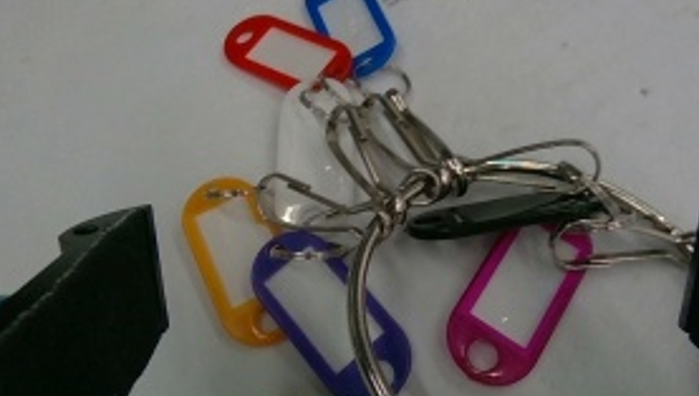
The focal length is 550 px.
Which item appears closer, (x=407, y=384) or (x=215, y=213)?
(x=407, y=384)

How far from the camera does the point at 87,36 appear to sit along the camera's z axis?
19.7 cm

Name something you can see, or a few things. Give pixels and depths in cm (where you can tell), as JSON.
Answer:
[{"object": "big metal ring", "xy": [362, 319]}, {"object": "red tag", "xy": [286, 51], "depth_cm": 17.7}, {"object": "purple tag", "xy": [331, 303], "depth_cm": 13.6}, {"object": "orange tag", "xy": [220, 258], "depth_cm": 14.7}, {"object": "pink tag", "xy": [508, 306], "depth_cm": 12.9}]

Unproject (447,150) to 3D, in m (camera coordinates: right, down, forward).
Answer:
(0.026, -0.013, 0.144)

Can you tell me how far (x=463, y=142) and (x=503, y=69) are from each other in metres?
0.03

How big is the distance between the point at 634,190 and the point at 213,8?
14.8cm

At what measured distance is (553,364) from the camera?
123 millimetres

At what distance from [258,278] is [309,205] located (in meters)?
0.02

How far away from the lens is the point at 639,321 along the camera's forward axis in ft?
0.41

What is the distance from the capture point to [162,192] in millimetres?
161

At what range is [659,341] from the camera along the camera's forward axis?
0.12 metres

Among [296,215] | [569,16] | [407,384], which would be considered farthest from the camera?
[569,16]

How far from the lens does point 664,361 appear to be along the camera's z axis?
119 millimetres

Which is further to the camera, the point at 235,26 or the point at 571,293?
the point at 235,26

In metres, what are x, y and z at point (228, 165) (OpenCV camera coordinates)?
(-0.035, -0.010, 0.162)

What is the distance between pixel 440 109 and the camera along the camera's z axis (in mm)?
160

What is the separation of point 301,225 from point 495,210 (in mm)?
50

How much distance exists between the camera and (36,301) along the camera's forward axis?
6.2cm
